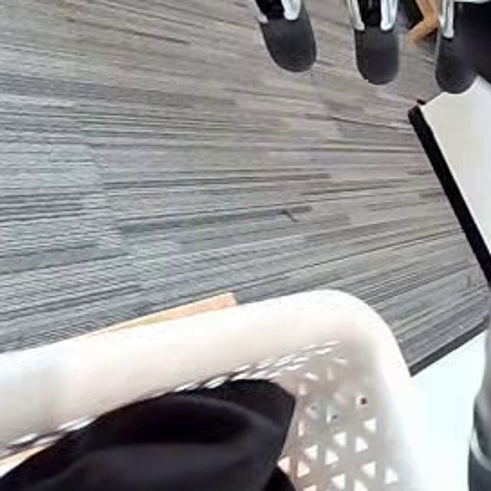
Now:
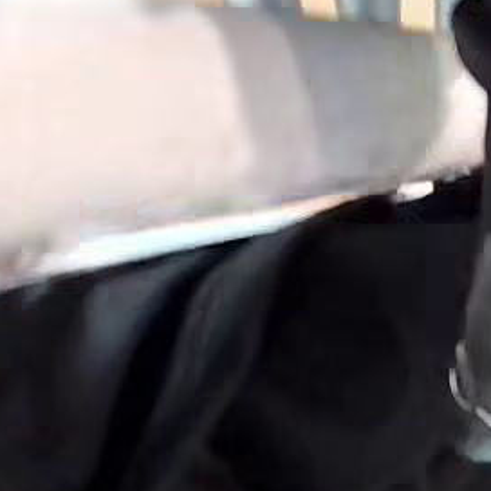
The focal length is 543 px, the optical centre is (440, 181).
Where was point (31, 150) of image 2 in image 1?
out of view
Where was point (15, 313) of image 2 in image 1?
out of view
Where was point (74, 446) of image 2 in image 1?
out of view
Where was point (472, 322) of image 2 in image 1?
on the gripper
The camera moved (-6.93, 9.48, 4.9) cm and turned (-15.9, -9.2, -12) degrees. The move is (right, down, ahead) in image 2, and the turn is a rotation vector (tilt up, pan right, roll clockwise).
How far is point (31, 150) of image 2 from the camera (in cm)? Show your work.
Match in image 1: out of view, so can't triangulate
Depth by eye ≈ 5.6 cm
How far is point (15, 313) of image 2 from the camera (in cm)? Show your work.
Match in image 1: out of view, so can't triangulate
Depth by eye ≈ 8.8 cm
